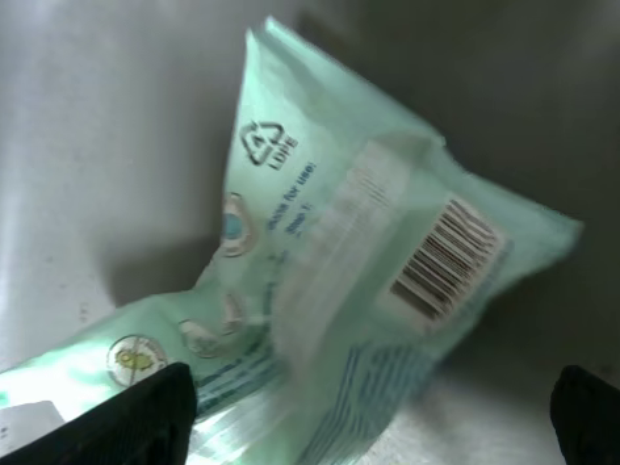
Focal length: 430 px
Query: How far in the gripper's pointing direction does the mint pouch lie beyond the fingertips? No need to be exact.
Result: 12 mm.
Query: on the wrist cam picture how far up or down is the mint pouch from where the fingers aim
No need to be exact.
Result: Up 30 mm.
Query: What's the horizontal offset of the mint pouch from the tool tip in this view? No need to be exact.
Result: Right 2 mm.
